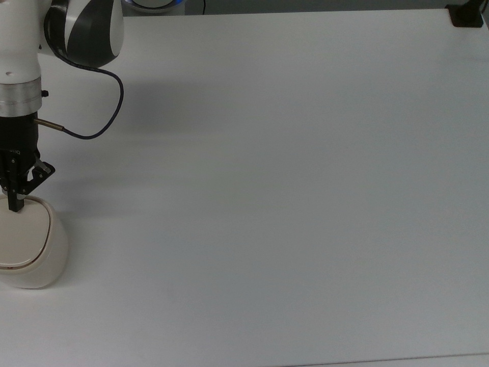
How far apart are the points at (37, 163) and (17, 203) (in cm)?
9.3
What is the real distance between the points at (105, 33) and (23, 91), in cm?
13.3
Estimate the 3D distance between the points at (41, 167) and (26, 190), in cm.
5.0
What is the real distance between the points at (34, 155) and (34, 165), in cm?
1.5
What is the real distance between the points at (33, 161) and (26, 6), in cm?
21.8
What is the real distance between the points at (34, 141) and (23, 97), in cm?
8.1
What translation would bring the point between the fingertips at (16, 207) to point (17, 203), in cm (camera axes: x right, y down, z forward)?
0.7, -0.8, -1.6
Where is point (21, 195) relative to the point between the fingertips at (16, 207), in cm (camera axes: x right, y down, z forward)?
1.6, -2.0, -2.2
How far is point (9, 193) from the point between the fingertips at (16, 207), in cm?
3.5
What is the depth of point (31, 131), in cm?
64.0
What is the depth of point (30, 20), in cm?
55.3
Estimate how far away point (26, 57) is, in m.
0.57
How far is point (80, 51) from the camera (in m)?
0.62
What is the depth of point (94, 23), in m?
0.60
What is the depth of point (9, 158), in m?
0.67
